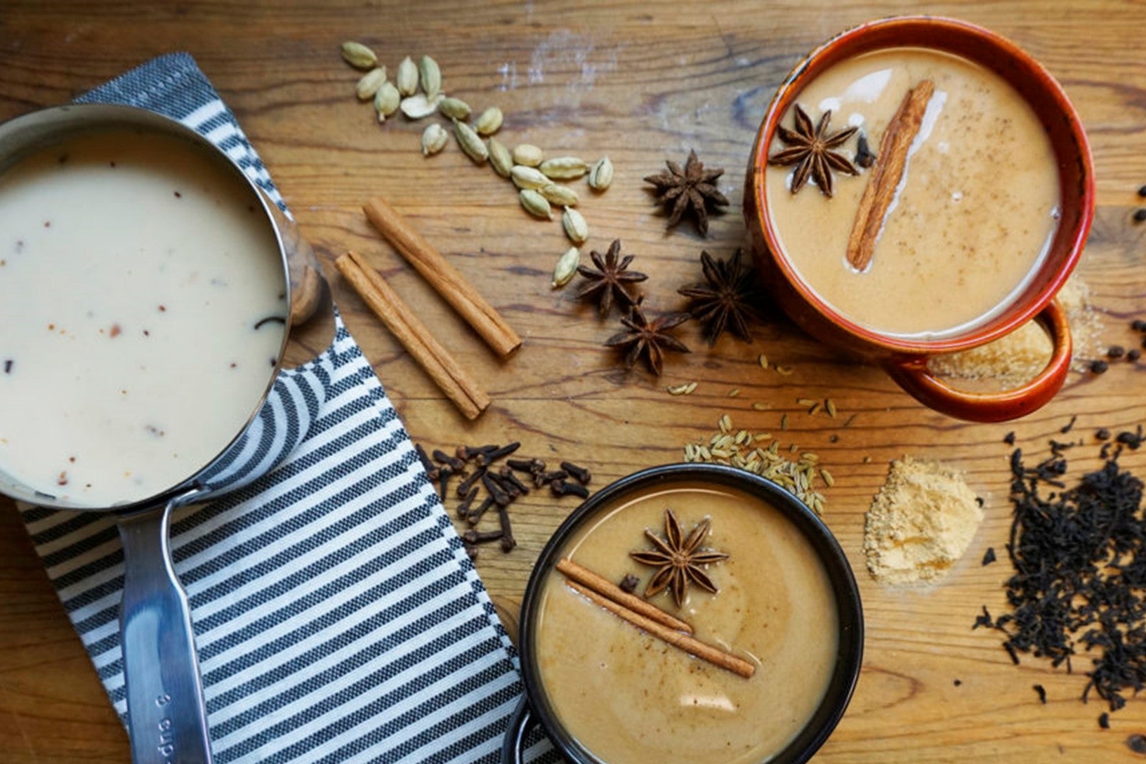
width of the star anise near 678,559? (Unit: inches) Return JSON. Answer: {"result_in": 1.1}
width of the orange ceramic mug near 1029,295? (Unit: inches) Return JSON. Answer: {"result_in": 4.4}
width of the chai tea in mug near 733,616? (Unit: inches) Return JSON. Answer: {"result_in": 3.9}
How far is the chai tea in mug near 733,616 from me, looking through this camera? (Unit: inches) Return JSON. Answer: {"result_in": 15.8}
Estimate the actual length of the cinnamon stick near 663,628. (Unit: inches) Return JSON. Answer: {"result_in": 2.8}
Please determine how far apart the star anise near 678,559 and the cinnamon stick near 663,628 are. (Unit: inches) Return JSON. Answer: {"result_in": 0.9}
